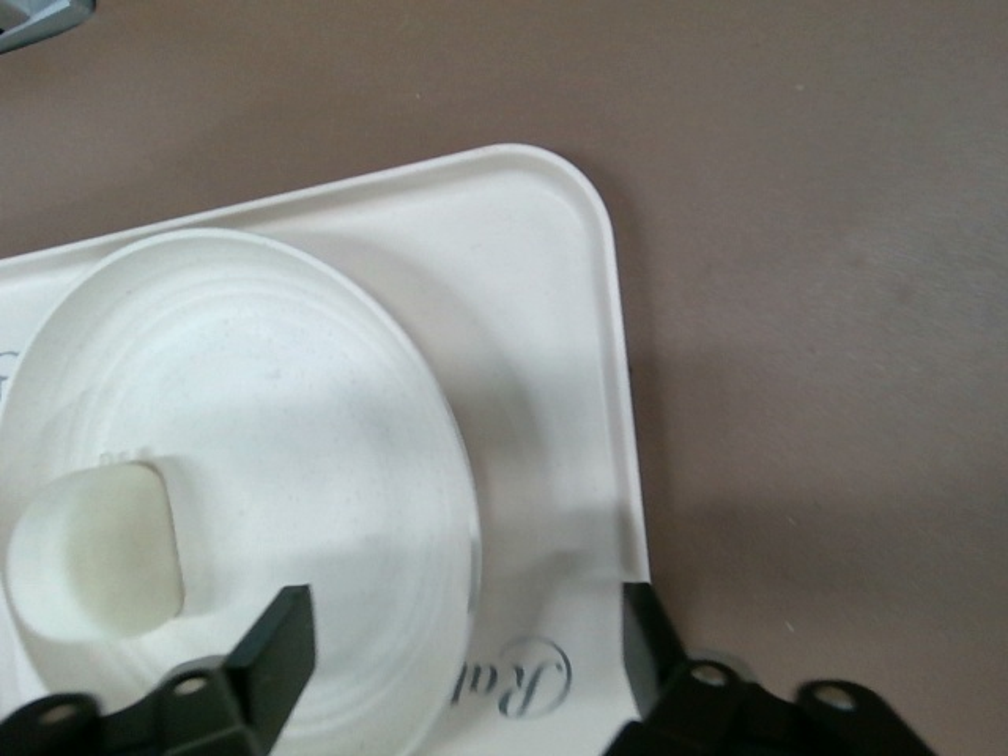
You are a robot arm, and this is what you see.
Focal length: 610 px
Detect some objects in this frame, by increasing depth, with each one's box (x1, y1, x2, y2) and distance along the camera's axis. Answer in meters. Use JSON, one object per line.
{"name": "white tray", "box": [0, 145, 649, 756], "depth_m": 0.202}
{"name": "white soap bar", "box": [6, 463, 183, 643], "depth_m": 0.209}
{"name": "white plate", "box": [0, 230, 479, 756], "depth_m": 0.226}

